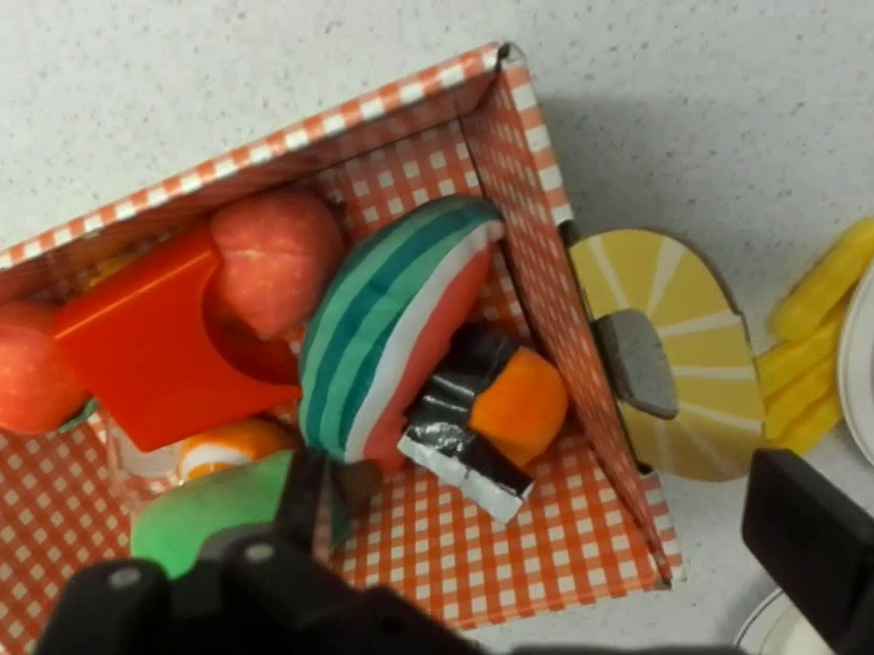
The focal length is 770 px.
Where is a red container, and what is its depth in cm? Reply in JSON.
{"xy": [158, 346], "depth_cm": 27.4}
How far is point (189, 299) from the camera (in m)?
0.265
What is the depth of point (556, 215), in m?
0.200
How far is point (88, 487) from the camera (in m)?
0.357
